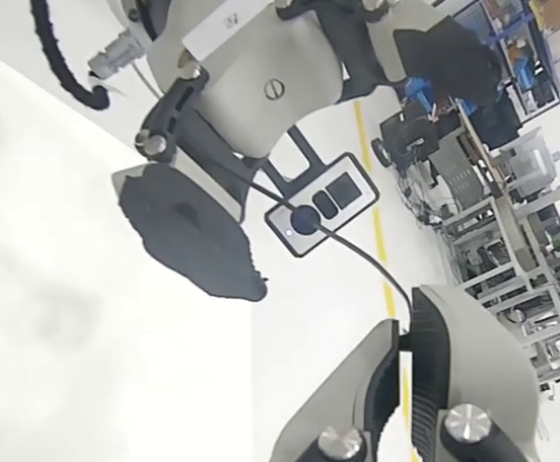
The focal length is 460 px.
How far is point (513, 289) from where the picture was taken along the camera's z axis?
3.767m

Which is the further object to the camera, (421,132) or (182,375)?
(421,132)

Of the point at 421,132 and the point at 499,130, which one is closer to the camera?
the point at 421,132

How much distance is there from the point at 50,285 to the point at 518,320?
4.076m

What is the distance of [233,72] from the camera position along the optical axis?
20.4cm

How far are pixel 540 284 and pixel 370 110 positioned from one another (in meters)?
2.240

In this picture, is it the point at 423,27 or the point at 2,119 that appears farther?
the point at 2,119

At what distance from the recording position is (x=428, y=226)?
4052mm

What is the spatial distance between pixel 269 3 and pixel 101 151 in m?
0.411

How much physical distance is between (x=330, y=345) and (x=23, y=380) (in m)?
1.692

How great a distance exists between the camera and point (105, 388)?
429mm

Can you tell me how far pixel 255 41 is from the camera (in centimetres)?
20.3

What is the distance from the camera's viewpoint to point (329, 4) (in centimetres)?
19.8

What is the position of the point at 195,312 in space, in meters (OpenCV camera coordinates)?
(-0.089, 0.098, 0.549)

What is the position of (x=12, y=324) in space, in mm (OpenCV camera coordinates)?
(-196, 79, 409)

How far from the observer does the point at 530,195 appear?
4.302 meters

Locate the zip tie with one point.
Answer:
(365, 251)

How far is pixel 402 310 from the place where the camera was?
277.7cm
